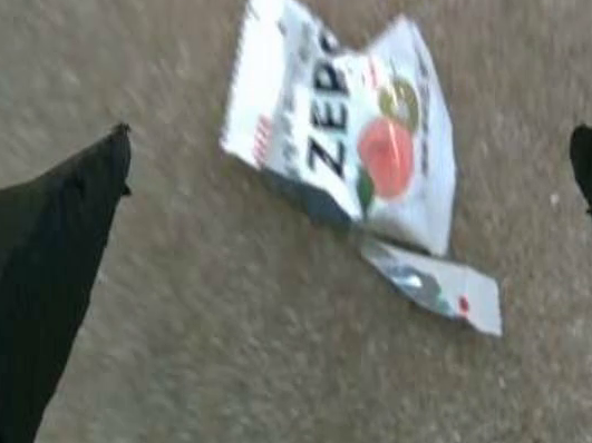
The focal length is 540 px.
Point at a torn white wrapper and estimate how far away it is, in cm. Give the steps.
Position in the image: (454, 291)
Endpoints: (360, 250), (499, 310)
Size in the image = √((499 − 360)² + (310 − 250)²) = 151 px
Actual size ≈ 4.9 cm
Depth = focal length × actual size ÷ size in the image = 540 × 4.9 ÷ 151 = 17.5 cm
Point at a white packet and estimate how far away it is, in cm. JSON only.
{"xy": [350, 129], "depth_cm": 19.0}
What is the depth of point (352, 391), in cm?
18.2
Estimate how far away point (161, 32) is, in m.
0.220
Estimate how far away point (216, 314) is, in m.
0.193
